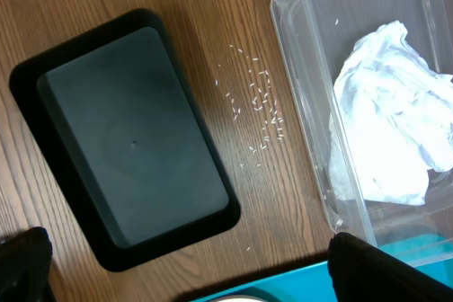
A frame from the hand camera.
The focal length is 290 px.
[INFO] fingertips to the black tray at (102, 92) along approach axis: 28 centimetres
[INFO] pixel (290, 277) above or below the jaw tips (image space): Below
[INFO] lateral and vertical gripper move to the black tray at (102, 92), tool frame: Left: 11 centimetres; down: 3 centimetres
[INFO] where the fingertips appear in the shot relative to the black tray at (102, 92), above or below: Below
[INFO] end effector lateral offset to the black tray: Left: 11 centimetres
